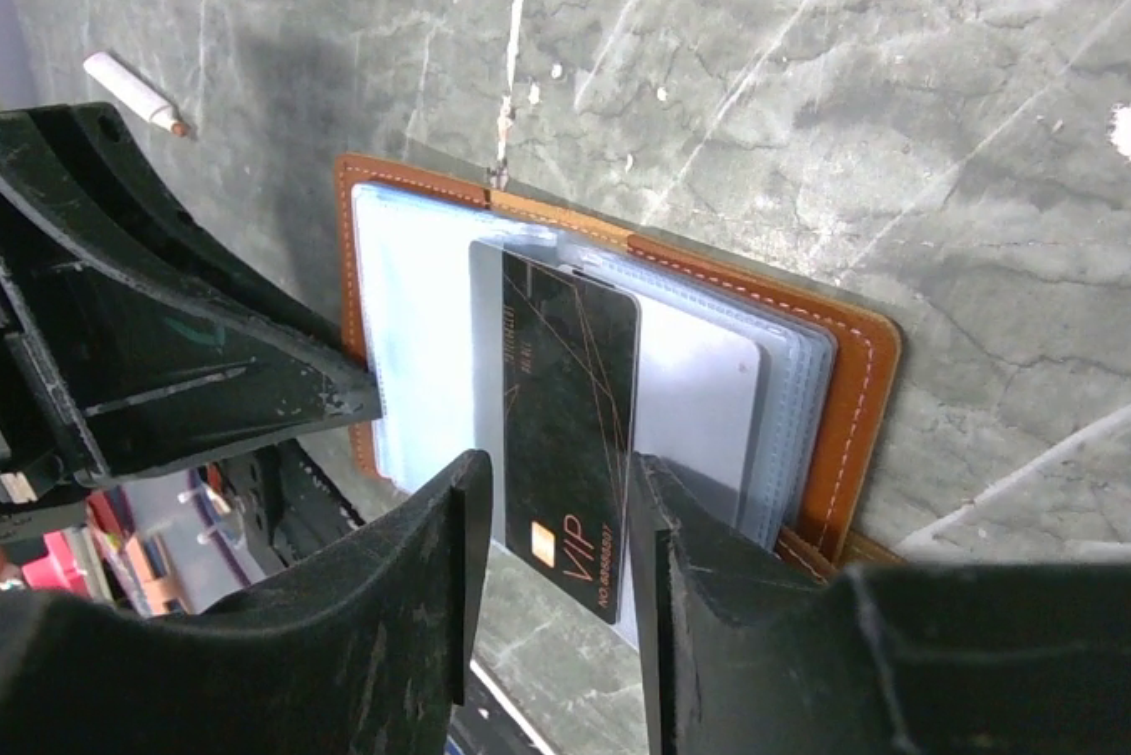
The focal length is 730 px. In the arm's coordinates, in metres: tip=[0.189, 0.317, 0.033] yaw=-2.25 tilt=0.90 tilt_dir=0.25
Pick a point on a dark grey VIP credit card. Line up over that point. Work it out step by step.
Dark grey VIP credit card: at (568, 318)
Going straight down, the gripper lands at: (608, 447)
Error right in the picture ≈ -0.011 m
Error up in the picture ≈ 0.026 m
Picture right, in the arm's axes = (cos(yaw), sin(yaw)) = (cos(-2.25), sin(-2.25)) = (-0.628, -0.778)
Picture up, in the arm's axes = (-sin(yaw), cos(yaw)) = (0.778, -0.628)
Move = error right * picture right + error up * picture up = -0.011 * (-0.628, -0.778) + 0.026 * (0.778, -0.628) = (0.027, -0.008) m
Goal = tip + move = (0.189, 0.317) + (0.027, -0.008) = (0.216, 0.309) m
Distance to move = sqrt(0.027^2 + (-0.008)^2) = 0.028 m
Lined up before the move (within 0.02 m)? 0.028 >= 0.02, so no
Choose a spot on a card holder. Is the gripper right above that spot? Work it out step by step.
Card holder: at (869, 335)
Going straight down, the gripper lands at: (608, 447)
Error right in the picture ≈ 0.049 m
Error up in the picture ≈ 0.035 m
Picture right, in the arm's axes = (cos(yaw), sin(yaw)) = (cos(-2.25), sin(-2.25)) = (-0.628, -0.778)
Picture up, in the arm's axes = (-sin(yaw), cos(yaw)) = (0.778, -0.628)
Move = error right * picture right + error up * picture up = 0.049 * (-0.628, -0.778) + 0.035 * (0.778, -0.628) = (-0.004, -0.060) m
Goal = tip + move = (0.189, 0.317) + (-0.004, -0.060) = (0.185, 0.257) m
Distance to move = sqrt((-0.004)^2 + (-0.060)^2) = 0.060 m
Lined up (within 0.02 m)? 0.060 >= 0.02, so no
